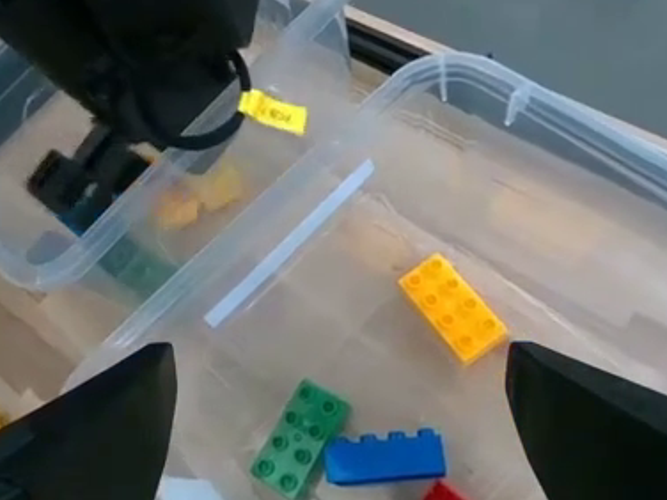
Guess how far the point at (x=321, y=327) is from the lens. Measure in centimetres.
38.7 cm

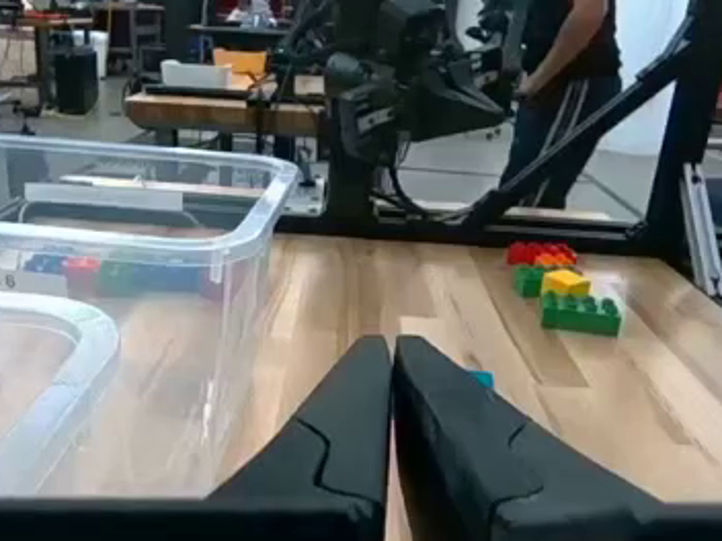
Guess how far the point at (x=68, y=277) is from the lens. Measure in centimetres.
27.4 cm

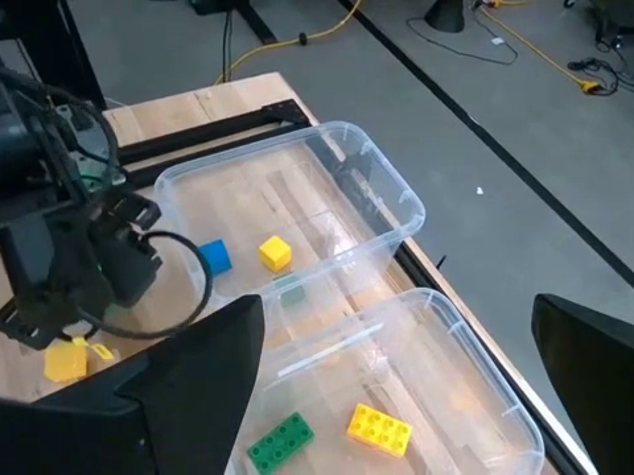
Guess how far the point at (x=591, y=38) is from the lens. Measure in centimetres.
282.0 cm

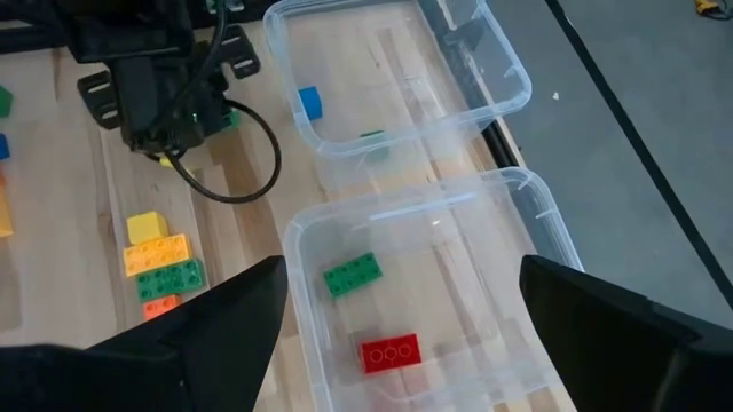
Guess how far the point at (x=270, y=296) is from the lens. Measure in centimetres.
9.2 cm

